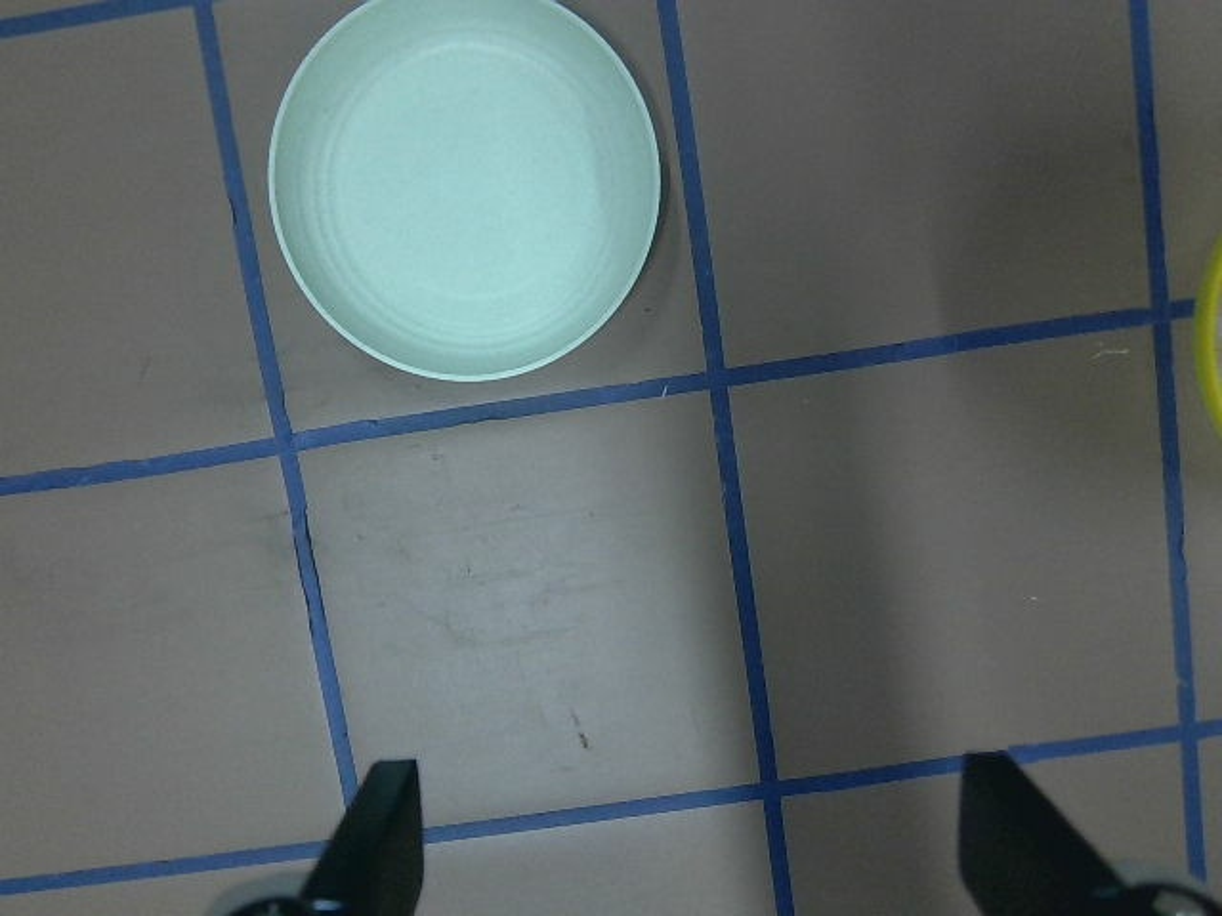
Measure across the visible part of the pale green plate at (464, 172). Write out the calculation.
Real span: about 19.9 cm
Edges: (270, 189), (659, 189)
Span in pixels = 659 - 270 = 389 px
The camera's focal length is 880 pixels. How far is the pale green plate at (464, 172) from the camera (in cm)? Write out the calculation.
Depth = focal length * real span / span in pixels = 880 * 19.9 / 389 = 45.0 cm
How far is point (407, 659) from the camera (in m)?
0.506
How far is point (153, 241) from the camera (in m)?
0.479
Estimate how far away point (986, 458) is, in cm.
48.8
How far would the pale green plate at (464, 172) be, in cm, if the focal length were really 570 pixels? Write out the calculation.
Depth = focal length * real span / span in pixels = 570 * 19.9 / 389 = 29.2 cm
